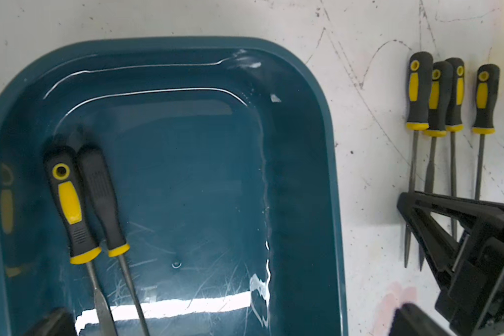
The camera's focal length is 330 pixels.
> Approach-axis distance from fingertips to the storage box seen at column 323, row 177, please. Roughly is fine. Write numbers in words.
ten centimetres
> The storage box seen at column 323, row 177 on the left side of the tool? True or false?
false
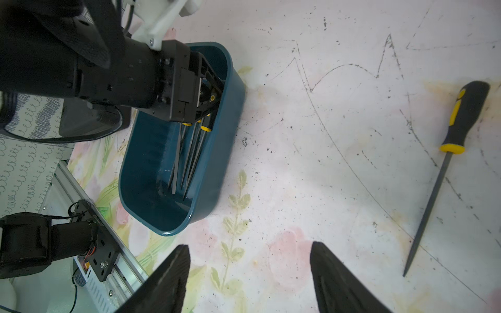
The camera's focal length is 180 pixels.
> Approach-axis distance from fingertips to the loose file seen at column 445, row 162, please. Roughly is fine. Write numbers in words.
eight centimetres
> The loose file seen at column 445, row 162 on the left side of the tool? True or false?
false
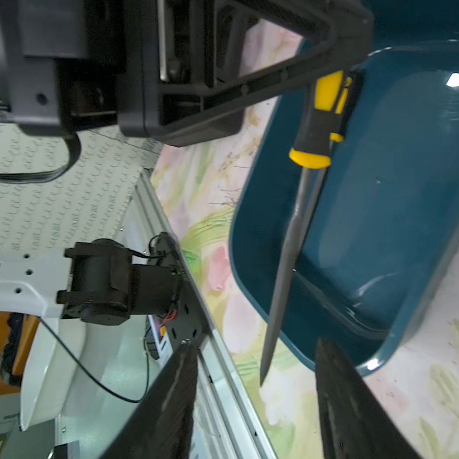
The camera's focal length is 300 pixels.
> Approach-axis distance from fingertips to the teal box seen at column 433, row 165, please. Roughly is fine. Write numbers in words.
fourteen centimetres
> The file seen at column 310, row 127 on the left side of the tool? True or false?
false
